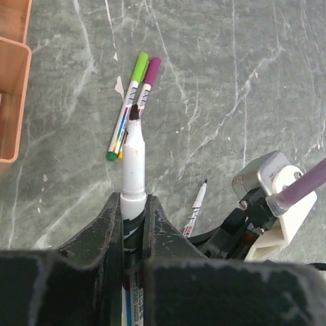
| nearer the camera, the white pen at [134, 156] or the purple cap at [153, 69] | the white pen |
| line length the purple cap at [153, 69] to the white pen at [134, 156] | 28 cm |
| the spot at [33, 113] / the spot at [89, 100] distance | 6 cm |
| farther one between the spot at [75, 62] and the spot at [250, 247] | the spot at [75, 62] |
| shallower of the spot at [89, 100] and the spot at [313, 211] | the spot at [89, 100] |
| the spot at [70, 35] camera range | 32 cm |
